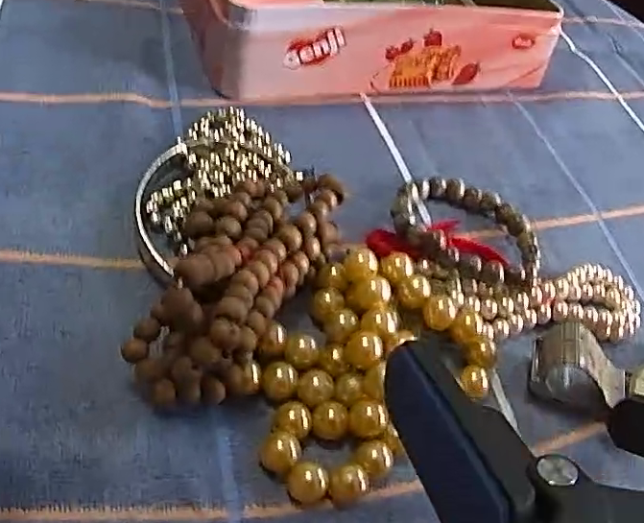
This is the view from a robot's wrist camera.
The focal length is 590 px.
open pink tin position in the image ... (360, 41)
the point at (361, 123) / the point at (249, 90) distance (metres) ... 0.053
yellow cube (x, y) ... Not in this picture.
